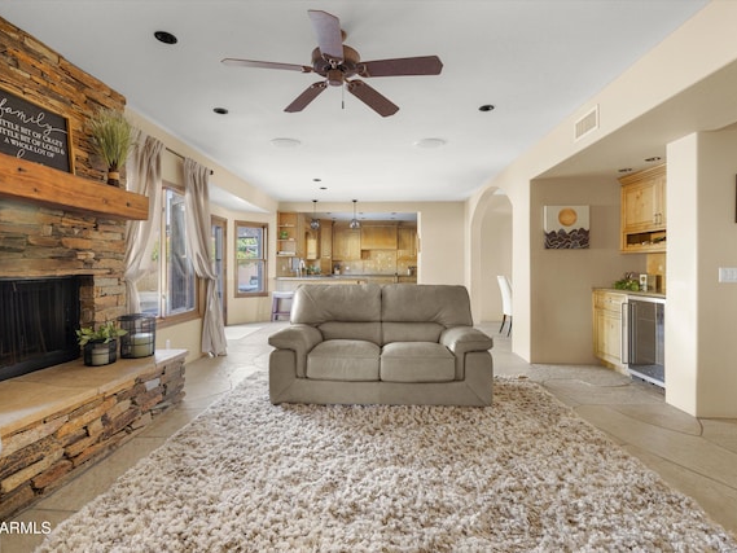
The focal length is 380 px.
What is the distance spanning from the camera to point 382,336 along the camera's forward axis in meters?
3.72

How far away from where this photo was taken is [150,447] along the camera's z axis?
2.54m

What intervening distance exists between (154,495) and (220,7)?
105 inches

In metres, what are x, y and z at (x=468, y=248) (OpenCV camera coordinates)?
(2.08, -0.59, 7.97)

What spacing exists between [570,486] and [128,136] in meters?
3.81

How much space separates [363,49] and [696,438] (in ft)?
11.7

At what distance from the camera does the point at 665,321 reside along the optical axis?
3.49 m

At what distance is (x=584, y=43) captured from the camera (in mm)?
2520

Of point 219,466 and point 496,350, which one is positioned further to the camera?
point 496,350

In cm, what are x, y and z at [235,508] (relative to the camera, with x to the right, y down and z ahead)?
(-63, 110, 183)

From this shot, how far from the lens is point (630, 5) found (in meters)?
2.14

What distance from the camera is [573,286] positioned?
4.78m

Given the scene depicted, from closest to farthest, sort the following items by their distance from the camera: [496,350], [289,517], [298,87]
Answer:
1. [289,517]
2. [298,87]
3. [496,350]

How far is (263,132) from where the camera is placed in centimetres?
424

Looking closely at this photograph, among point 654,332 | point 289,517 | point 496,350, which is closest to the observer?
point 289,517

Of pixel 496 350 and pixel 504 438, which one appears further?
pixel 496 350

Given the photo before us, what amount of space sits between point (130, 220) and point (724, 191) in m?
4.99

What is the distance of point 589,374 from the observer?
4290mm

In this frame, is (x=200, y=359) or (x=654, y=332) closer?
(x=654, y=332)

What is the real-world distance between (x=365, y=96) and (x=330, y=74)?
0.29 m

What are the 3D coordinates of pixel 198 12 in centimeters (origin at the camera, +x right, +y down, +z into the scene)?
(-98, -154, 225)

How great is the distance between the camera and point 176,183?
4489mm

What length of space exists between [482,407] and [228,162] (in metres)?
4.57
